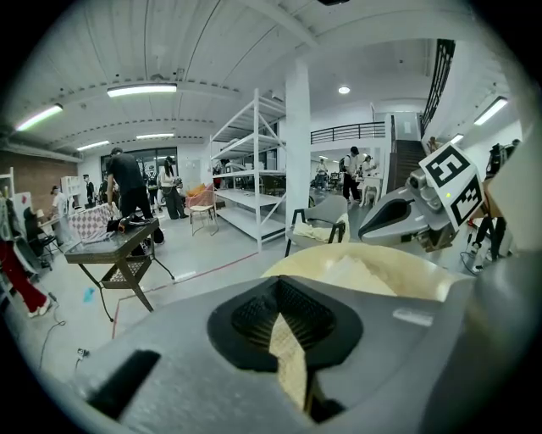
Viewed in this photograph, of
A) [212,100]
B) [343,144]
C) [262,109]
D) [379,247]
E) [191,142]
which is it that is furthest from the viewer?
[343,144]

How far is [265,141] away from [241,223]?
4.649 feet

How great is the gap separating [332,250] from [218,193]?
2.839 meters

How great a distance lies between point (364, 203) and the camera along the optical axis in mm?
3015

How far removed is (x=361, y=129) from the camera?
16.115 ft

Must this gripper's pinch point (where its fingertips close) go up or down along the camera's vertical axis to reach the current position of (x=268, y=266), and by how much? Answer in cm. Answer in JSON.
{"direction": "down", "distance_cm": 56.1}

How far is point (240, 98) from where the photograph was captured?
7.278 ft

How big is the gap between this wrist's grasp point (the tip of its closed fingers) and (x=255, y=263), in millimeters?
1451

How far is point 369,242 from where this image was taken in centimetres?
17.2

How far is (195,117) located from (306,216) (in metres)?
4.398

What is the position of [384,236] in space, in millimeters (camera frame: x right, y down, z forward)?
(160, 34, 150)

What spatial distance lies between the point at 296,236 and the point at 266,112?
172.5 centimetres

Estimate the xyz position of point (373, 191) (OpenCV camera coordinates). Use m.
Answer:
(2.406, -0.502, 2.626)

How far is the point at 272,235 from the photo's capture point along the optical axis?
1.904 meters

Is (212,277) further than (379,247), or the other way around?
(212,277)

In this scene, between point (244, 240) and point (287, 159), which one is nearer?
point (287, 159)

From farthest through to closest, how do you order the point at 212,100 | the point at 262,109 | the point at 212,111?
1. the point at 212,111
2. the point at 212,100
3. the point at 262,109

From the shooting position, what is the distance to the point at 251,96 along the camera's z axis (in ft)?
7.118

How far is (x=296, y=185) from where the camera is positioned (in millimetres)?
1621

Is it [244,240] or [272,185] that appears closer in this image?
[244,240]

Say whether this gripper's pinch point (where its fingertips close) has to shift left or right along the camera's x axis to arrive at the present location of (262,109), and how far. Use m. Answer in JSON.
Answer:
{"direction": "left", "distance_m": 0.172}

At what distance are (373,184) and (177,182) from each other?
4848 mm

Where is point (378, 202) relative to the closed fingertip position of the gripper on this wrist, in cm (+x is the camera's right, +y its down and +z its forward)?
(18.0, -7.2, 8.2)

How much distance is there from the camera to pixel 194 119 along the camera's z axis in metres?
3.072

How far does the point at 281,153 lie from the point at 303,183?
24.366 ft

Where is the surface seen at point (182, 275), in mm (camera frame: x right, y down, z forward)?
(-1005, 689, 1122)

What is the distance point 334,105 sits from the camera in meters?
5.257
